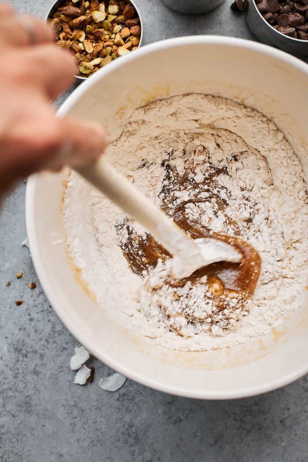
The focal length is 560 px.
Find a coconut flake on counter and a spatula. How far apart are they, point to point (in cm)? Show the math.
Coconut flake on counter: at (112, 382), depth ≈ 53.0 cm
Spatula: at (158, 221), depth ≈ 42.8 cm
Gap across the image ≈ 15.6 cm
Depth gap = 53.0 - 42.8 = 10.2 cm
Distance = sqrt(gap across the image^2 + depth gap^2) = sqrt(15.6^2 + 10.2^2) = 18.6 cm
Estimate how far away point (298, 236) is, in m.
0.493
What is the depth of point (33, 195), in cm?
42.8
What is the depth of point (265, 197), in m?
0.506
